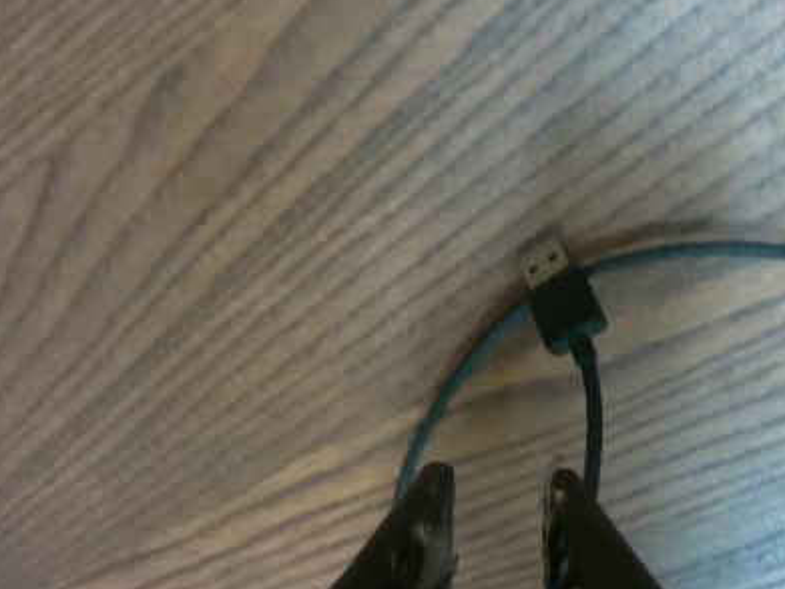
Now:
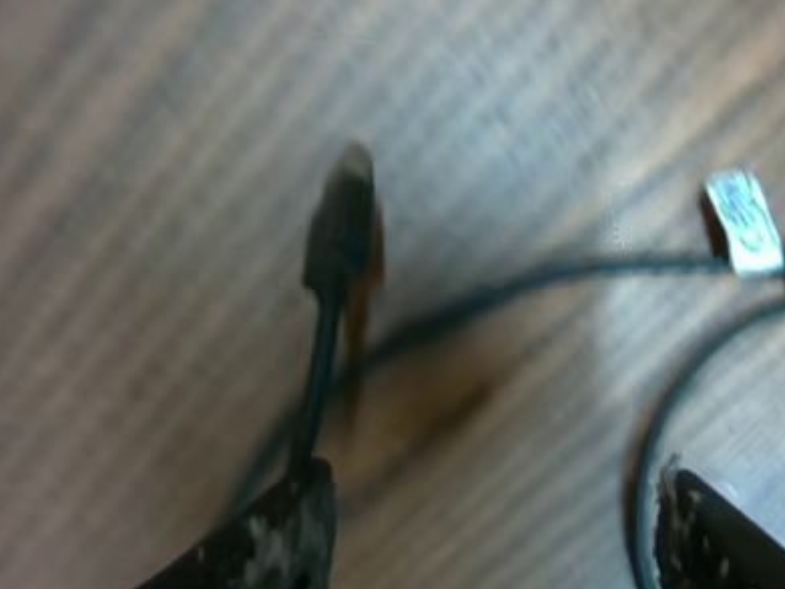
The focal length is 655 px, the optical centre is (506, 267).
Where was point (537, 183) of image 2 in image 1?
[784, 183]
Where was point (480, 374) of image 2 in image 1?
[687, 324]
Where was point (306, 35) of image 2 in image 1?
[625, 8]
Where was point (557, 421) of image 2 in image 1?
[738, 376]
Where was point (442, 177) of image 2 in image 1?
[702, 157]
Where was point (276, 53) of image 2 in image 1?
[596, 19]
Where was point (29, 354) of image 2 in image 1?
[358, 211]
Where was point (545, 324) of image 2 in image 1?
[754, 300]
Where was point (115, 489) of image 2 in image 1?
[395, 323]
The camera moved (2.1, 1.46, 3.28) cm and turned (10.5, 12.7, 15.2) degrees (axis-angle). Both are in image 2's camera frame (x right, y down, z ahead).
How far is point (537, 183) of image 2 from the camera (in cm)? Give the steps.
Match in image 1: (784, 183)
Lens distortion: small
Corrected for the turn = (784, 183) rotated by (-10.5, -12.7, -15.2) degrees = (610, 258)
Parallax in y = 258 - 183 = 75 px
Pixels from centre = 258 - 267 = -9 px
Depth = (focal length * move down - pixels from centre * move ahead) / parallax = (655 * 1.46 - (-9) * 3.28) / 75 = (956.3 - (-29.52)) / 75 = 985.82 / 75 = 13.1 cm
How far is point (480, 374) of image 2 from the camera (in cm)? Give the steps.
Match in image 1: (687, 324)
Lens distortion: small
Corrected for the turn = (687, 324) rotated by (-10.5, -12.7, -15.2) degrees = (566, 412)
Parallax in x = 566 - 480 = 86 px
Pixels from centre = 566 - 506 = 60 px
Depth = (focal length * move right - pixels from centre * move ahead) / parallax = (655 * 2.1 - 60 * 3.28) / 86 = (1375.5 - 196.8) / 86 = 1178.7 / 86 = 13.7 cm
